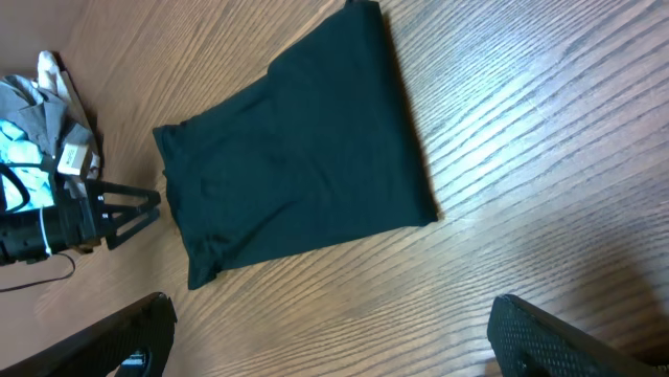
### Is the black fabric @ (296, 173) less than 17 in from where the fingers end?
Yes

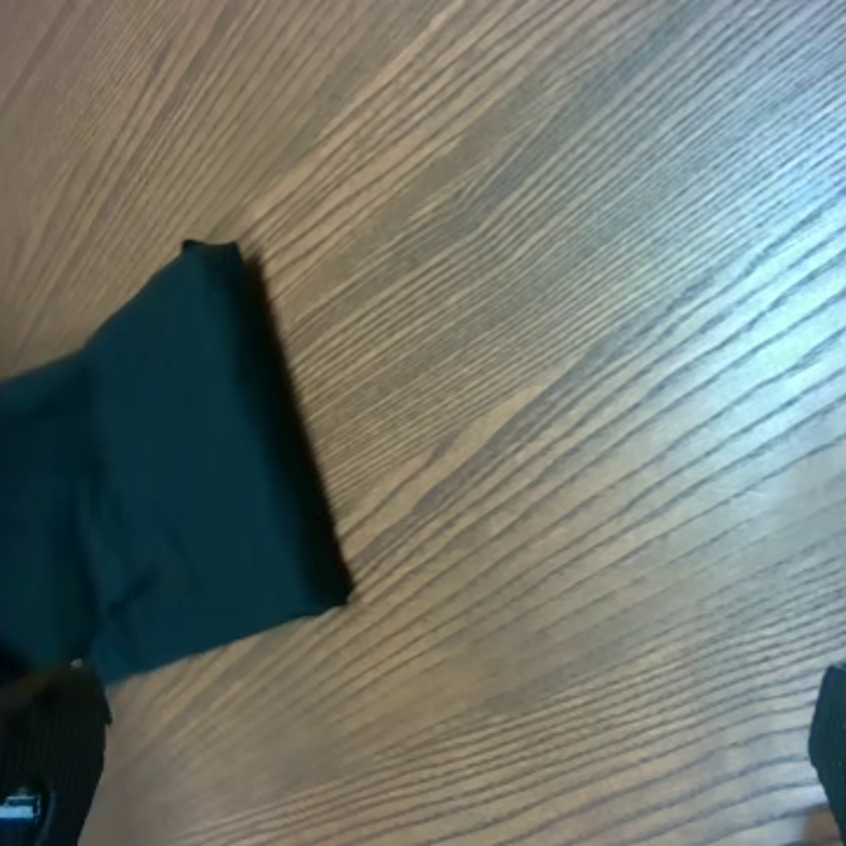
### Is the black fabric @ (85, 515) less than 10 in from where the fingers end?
No

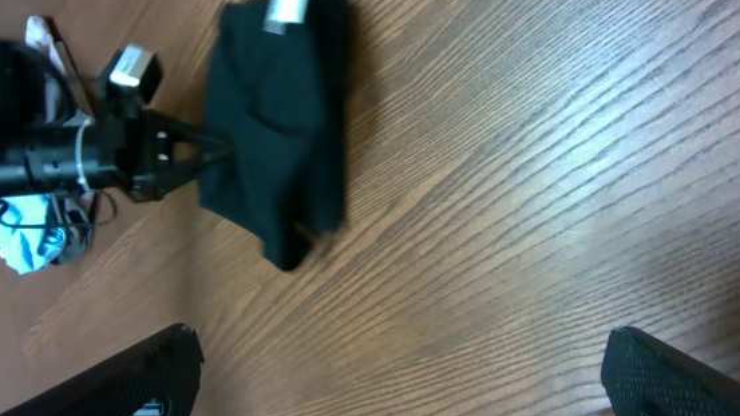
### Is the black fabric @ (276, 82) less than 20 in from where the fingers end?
Yes

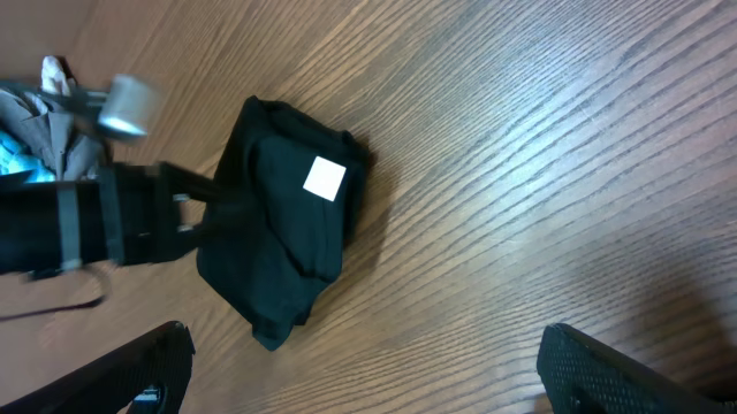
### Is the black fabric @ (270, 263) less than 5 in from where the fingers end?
No

